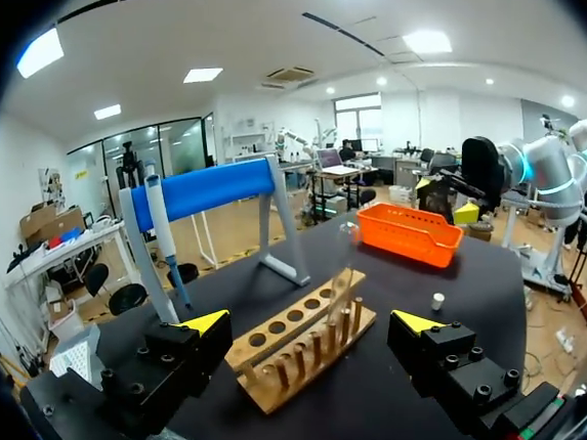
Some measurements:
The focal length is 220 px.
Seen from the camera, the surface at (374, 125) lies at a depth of 17.1 ft.
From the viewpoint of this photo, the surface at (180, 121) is 16.0 ft away.
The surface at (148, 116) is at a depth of 13.7 ft.
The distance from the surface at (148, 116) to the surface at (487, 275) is 20.9 ft.
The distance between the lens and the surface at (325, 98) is 18.6 ft.
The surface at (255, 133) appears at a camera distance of 15.7 ft.
